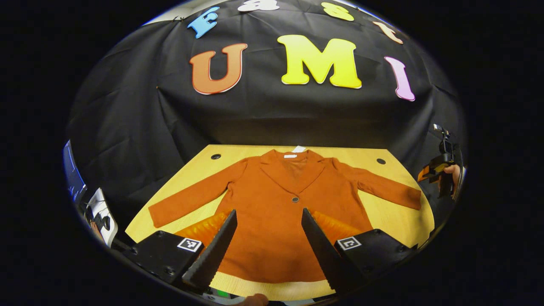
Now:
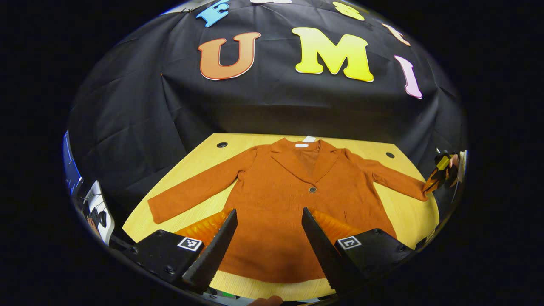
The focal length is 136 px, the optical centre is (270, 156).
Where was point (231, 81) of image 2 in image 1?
[221, 96]
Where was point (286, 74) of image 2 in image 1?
[272, 86]
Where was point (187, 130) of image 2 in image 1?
[184, 141]
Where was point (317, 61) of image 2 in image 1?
[302, 71]
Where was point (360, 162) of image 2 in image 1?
[347, 171]
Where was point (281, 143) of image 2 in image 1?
[270, 155]
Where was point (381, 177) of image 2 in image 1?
[368, 185]
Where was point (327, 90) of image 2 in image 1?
[313, 101]
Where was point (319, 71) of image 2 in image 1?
[305, 81]
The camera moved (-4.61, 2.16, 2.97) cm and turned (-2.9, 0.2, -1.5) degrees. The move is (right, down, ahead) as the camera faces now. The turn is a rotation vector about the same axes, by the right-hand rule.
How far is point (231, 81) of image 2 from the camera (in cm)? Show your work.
Same point in image 1: (221, 96)
Lens distortion: too large to triangulate
Depth by eye: about 49.7 cm
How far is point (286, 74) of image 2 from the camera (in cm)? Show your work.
Same point in image 1: (272, 86)
Lens distortion: too large to triangulate
Depth by eye: about 45.0 cm
